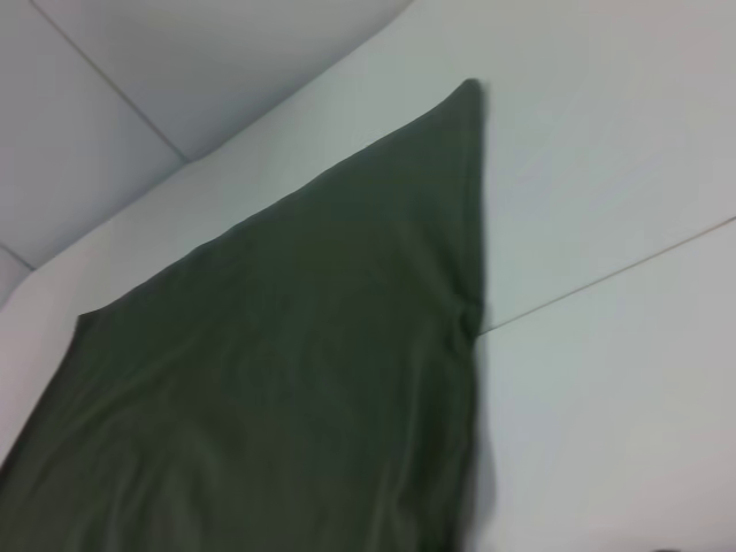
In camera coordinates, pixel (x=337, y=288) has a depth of 49.9 centimetres.
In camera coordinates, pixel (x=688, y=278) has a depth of 31.3 centimetres.
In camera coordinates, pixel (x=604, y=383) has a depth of 30.4 centimetres.
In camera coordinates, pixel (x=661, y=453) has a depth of 26.6 centimetres.
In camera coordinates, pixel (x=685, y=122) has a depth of 38.5 centimetres.
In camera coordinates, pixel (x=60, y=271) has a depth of 101.6 centimetres.
